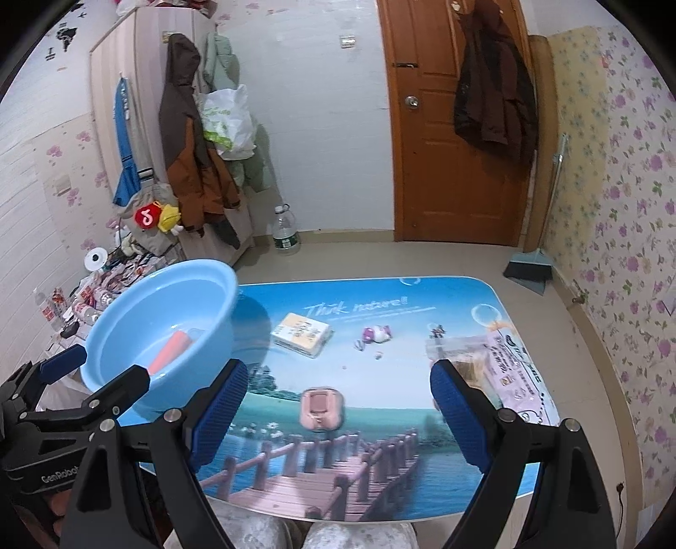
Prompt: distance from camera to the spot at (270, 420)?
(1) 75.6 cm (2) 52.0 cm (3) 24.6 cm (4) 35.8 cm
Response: (3) 24.6 cm

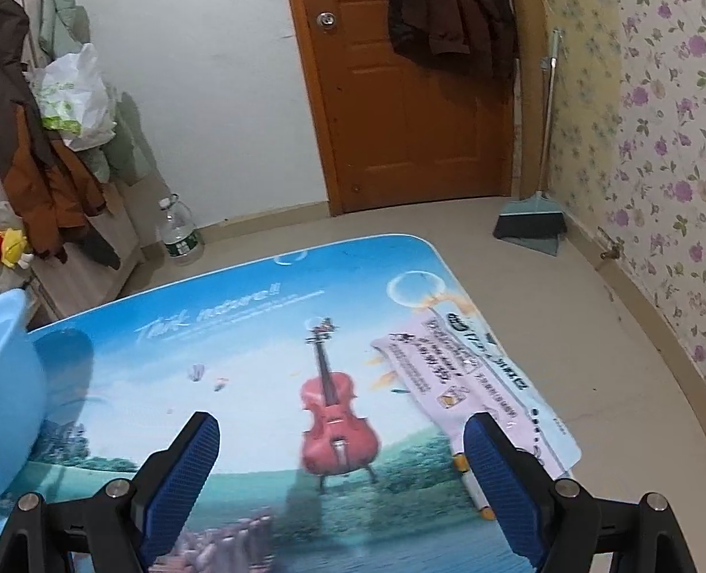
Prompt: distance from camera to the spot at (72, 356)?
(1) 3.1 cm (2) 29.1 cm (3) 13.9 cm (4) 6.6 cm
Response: (2) 29.1 cm

